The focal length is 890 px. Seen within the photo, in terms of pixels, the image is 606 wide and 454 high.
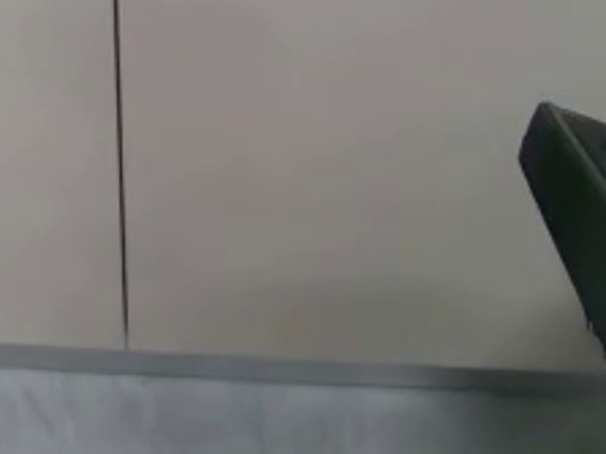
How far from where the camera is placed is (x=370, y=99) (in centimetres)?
55.3

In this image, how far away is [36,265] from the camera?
642 mm

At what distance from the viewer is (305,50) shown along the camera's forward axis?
0.523 metres

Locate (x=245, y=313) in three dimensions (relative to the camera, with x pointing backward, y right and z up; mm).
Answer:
(-701, -47, -67)

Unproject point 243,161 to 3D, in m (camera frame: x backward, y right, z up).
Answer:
(-0.582, -0.041, 0.043)

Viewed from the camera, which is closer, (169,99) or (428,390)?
(169,99)

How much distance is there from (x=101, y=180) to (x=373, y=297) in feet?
0.759

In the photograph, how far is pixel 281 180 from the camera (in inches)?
23.49

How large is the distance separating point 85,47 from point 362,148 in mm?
189

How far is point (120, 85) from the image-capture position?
53.2 cm

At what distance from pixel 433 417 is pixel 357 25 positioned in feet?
1.480

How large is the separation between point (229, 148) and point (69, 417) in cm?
35.4

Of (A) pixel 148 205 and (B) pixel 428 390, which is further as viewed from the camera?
(B) pixel 428 390

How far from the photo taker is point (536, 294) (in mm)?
702

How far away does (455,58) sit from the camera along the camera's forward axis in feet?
1.758

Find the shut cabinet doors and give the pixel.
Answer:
[357, 31]

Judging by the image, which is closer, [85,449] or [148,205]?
[148,205]

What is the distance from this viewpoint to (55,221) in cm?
61.0
